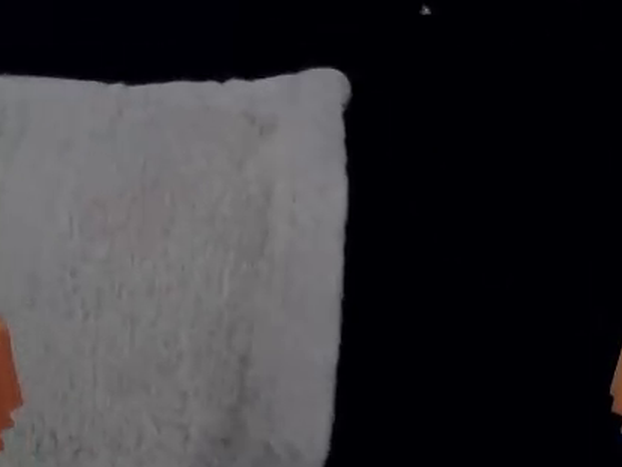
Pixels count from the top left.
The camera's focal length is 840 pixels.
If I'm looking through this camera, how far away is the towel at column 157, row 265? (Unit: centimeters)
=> Roughly 16.9 centimeters.
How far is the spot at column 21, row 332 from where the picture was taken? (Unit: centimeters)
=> That's 16.4 centimeters.
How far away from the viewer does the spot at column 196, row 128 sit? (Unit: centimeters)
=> The camera is 18.4 centimeters from the spot at column 196, row 128.
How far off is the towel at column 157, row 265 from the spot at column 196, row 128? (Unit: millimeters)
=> Roughly 34 millimeters.
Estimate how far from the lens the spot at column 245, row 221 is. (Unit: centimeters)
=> About 17.1 centimeters.
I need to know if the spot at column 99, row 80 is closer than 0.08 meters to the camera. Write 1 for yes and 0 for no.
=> 0
